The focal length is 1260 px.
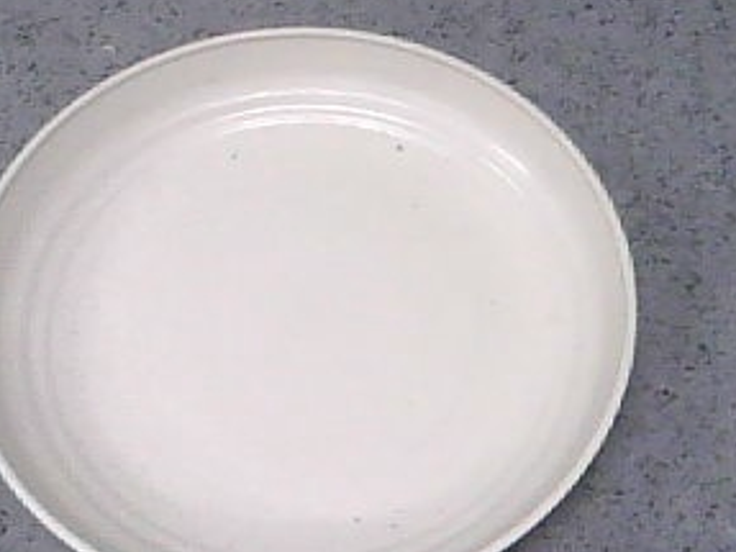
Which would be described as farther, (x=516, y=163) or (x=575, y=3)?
(x=575, y=3)

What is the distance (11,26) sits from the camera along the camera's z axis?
465 millimetres

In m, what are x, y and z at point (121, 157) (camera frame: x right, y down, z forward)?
(-0.077, -0.037, 0.416)

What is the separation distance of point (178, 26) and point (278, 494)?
0.607 feet

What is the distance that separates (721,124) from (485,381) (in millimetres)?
140

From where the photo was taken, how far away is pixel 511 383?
1.250 feet

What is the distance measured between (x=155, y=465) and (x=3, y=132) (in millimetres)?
138

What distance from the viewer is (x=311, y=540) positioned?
35.6 centimetres

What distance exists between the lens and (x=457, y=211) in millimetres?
413

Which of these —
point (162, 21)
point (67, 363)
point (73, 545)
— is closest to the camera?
point (73, 545)

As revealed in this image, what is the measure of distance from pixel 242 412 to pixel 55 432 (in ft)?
0.170

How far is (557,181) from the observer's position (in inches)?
15.95

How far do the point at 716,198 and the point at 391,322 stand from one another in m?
0.124

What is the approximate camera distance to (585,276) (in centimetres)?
38.9

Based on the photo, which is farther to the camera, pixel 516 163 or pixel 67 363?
pixel 516 163

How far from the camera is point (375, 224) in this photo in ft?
1.351

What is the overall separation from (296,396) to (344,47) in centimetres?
12.2

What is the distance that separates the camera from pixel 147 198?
1.360ft

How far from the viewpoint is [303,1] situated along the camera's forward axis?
1.550ft

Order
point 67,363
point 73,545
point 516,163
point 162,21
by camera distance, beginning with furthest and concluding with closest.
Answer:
point 162,21 > point 516,163 > point 67,363 > point 73,545

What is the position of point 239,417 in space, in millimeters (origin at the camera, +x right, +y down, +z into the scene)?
(-37, 42, 378)

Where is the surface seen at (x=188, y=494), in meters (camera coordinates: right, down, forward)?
(-0.050, 0.062, 0.365)

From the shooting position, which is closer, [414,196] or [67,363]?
[67,363]
